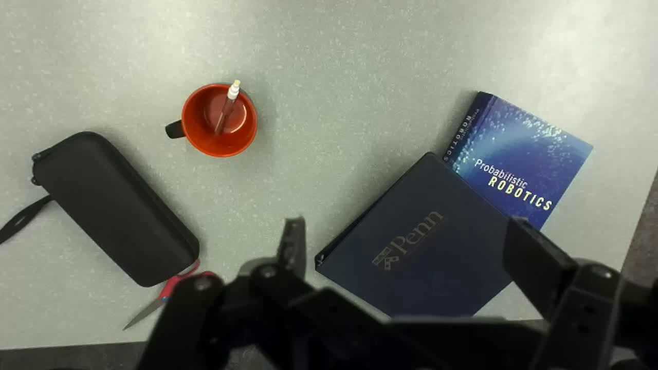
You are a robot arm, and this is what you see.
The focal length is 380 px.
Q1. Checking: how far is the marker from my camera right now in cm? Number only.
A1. 47.0

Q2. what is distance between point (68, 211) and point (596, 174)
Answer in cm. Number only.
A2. 83.0

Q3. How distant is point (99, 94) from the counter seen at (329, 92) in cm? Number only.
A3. 30.8

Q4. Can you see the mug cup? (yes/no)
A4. yes

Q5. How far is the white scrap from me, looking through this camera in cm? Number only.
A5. no white scrap in view

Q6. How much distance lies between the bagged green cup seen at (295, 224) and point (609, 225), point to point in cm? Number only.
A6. bagged green cup not found

